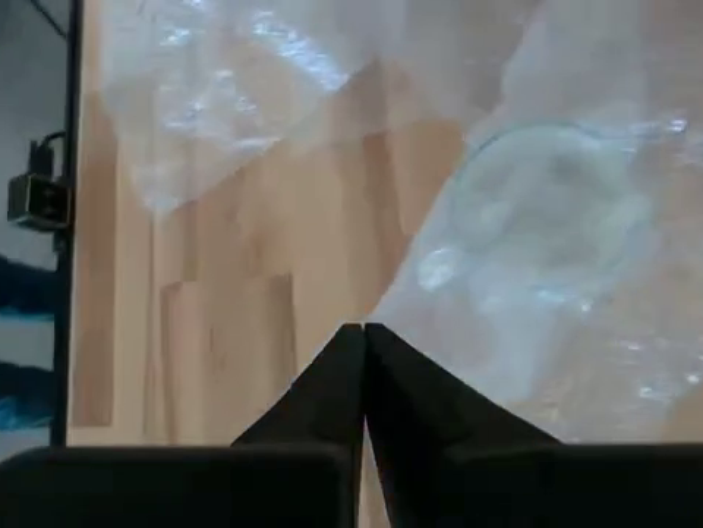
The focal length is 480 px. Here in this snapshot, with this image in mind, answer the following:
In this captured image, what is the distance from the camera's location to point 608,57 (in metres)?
0.343

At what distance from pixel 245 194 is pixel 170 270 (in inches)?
3.71

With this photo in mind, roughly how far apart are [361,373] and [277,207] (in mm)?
325

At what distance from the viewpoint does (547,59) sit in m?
0.354

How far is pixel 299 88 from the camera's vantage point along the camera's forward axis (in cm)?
40.5

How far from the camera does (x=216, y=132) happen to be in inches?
16.52

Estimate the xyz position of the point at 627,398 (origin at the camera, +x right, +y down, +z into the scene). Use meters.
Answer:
(0.171, 0.083, 0.303)

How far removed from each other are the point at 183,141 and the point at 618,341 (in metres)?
0.380

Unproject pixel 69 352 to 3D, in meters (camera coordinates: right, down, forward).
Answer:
(-0.260, 0.082, 0.420)

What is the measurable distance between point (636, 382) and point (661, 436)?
0.109 feet

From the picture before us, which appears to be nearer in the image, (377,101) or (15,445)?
(377,101)

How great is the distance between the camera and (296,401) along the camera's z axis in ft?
0.220

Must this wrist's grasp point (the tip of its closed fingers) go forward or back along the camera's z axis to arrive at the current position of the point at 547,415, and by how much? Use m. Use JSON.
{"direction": "forward", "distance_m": 0.203}

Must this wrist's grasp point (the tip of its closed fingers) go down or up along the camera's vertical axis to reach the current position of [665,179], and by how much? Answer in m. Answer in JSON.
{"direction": "up", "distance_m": 0.074}

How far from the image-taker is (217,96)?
0.427 m

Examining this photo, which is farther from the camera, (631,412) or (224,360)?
(224,360)

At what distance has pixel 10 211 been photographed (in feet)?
1.313

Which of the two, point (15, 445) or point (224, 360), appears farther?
point (15, 445)

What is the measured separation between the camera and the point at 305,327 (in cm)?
36.5

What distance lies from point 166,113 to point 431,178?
260mm

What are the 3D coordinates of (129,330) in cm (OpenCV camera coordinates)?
(-19.6, 5.9, 40.7)

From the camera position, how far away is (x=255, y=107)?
0.413m

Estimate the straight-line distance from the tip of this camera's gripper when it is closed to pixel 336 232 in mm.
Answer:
267

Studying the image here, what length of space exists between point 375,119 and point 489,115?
8.6 centimetres

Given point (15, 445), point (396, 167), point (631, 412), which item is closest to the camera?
point (631, 412)

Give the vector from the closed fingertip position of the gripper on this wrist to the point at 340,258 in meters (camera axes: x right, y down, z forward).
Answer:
(-0.013, -0.023, 0.258)

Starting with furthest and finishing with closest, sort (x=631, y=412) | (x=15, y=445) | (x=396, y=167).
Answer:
(x=15, y=445), (x=396, y=167), (x=631, y=412)
